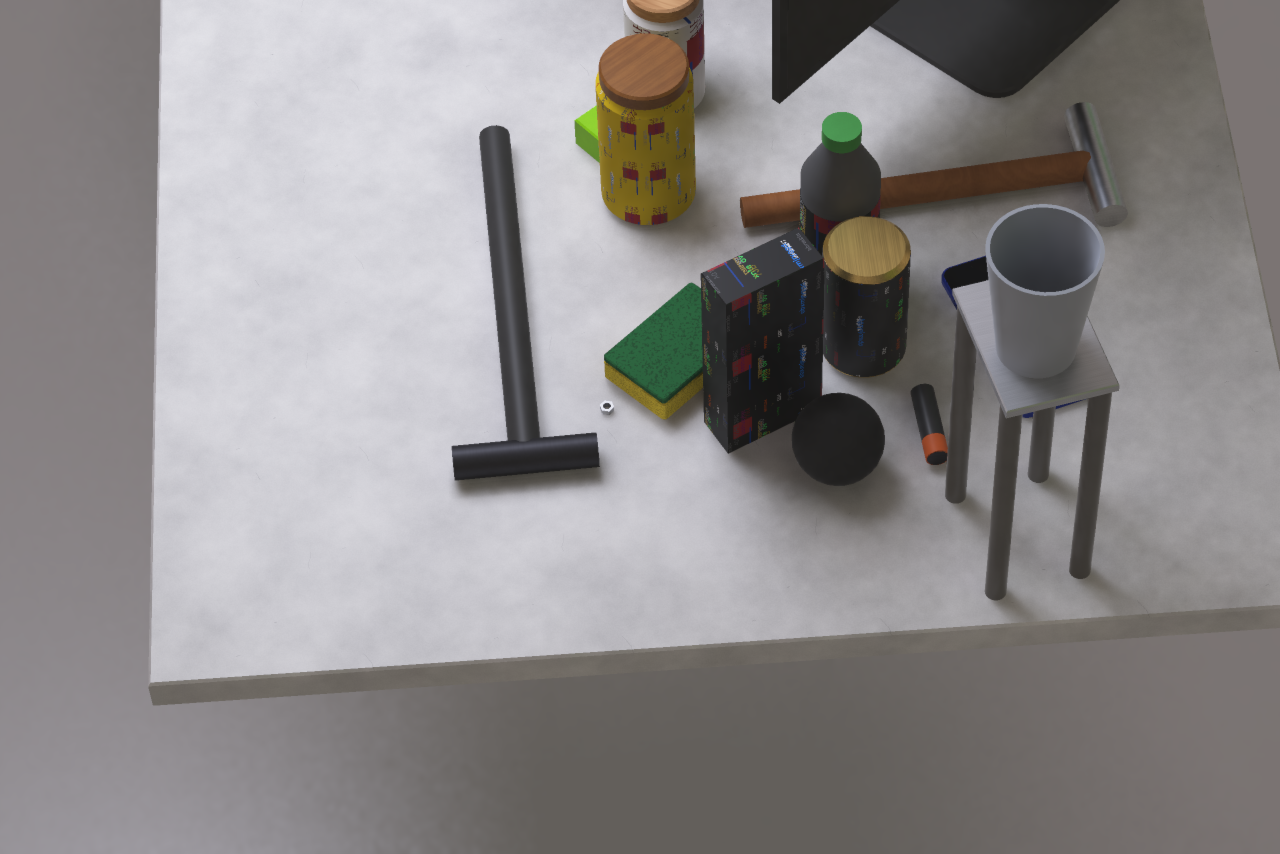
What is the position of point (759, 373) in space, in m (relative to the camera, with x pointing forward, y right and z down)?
(2.769, 0.089, -0.040)

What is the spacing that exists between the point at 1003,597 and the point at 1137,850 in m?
0.96

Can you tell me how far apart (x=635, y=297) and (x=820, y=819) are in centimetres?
90.5

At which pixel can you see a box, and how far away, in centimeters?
(762, 338), 273.8 centimeters

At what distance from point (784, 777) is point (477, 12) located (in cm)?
94.8

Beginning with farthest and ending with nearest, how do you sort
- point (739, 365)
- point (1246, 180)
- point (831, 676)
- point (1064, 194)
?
point (1246, 180)
point (831, 676)
point (1064, 194)
point (739, 365)

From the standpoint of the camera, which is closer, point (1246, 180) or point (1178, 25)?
point (1178, 25)

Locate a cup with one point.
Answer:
(1041, 286)

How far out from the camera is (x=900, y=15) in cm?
308.1

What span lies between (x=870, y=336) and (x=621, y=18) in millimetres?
434

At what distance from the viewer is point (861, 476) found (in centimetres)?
277.6

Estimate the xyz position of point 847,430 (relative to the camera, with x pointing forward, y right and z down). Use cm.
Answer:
(275.4, 15.4, 0.3)

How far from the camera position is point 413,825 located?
3670 mm

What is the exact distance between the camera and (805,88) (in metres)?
3.05

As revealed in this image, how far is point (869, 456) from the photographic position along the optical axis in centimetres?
276.4

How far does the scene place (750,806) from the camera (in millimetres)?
3673

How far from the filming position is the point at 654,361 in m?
2.85

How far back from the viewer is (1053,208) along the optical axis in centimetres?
251.8
